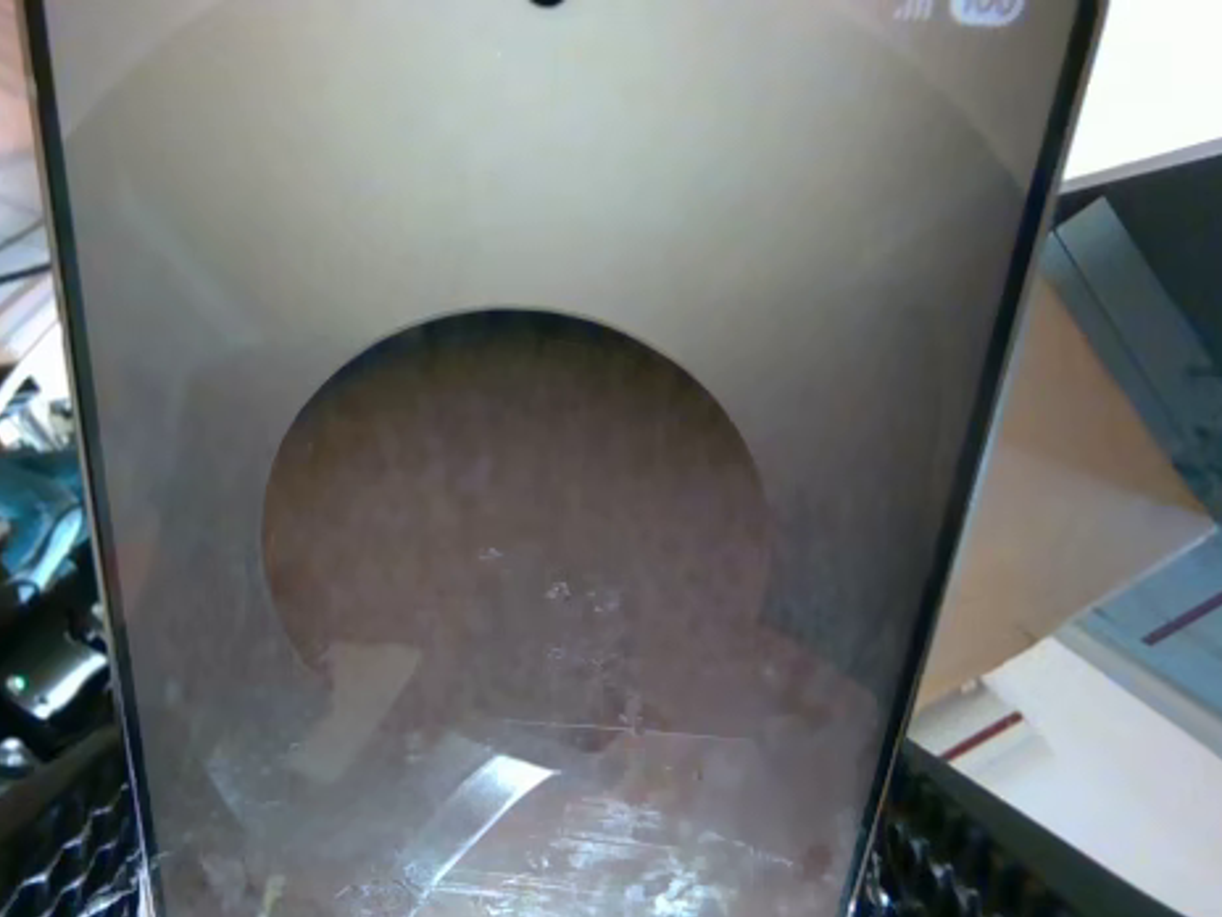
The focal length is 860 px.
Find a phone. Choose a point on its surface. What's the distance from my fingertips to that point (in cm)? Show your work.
Where the fingertips would meet: at (495, 778), depth ~ 9.5 cm
Phone: at (541, 275), depth ~ 7.6 cm
Ahead = object depth - fingertip depth = 7.6 - 9.5 = -1.9 cm
Right of the fingertips ~ 0.4 cm
Down from the fingertips ~ -5.1 cm
Distance = sqrt(ahead**2 + right**2 + down**2) = sqrt((-1.9)**2 + 0.4**2 + (-5.1)**2) = 5.5 cm
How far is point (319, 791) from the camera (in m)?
0.095
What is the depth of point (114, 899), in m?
0.090
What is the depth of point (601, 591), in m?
0.086
